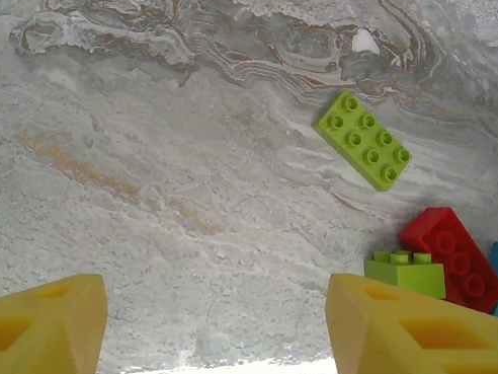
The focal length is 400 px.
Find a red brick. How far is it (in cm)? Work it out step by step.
Position in the image: (453, 258)
Edge pixels: (418, 216), (493, 309)
Apparent span = √((493 − 418)² + (309 − 216)²) = 119 px
True span ≈ 7.0 cm
Depth = focal length × true span / apparent span = 400 × 7.0 / 119 = 23.5 cm
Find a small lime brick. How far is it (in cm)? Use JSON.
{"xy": [405, 272], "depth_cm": 22.2}
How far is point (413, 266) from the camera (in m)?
0.223
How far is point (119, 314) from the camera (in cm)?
21.3
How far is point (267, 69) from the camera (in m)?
0.255
